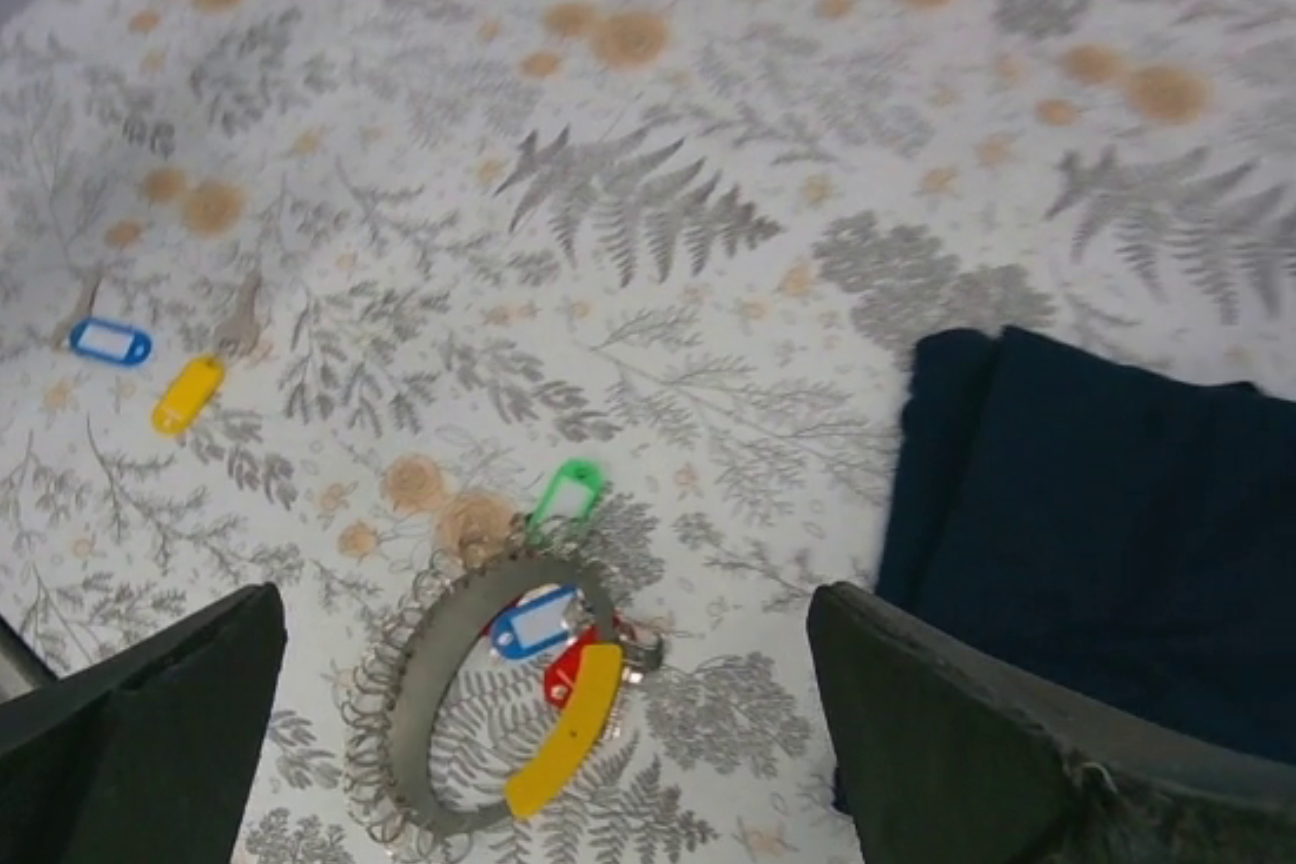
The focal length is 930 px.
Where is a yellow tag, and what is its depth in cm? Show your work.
Position in the image: (552, 768)
Edges: (521, 816), (617, 646)
Size in the image = √((617 − 521)² + (816 − 646)²) = 195 px
True size ≈ 8.1 cm
Depth = focal length × true size ÷ size in the image = 930 × 8.1 ÷ 195 = 38.6 cm
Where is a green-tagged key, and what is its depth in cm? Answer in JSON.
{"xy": [573, 493], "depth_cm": 43.8}
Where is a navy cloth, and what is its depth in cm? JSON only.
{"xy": [1096, 512], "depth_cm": 37.2}
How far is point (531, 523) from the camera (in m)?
0.434
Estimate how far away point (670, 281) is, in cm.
47.6
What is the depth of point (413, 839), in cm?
39.0
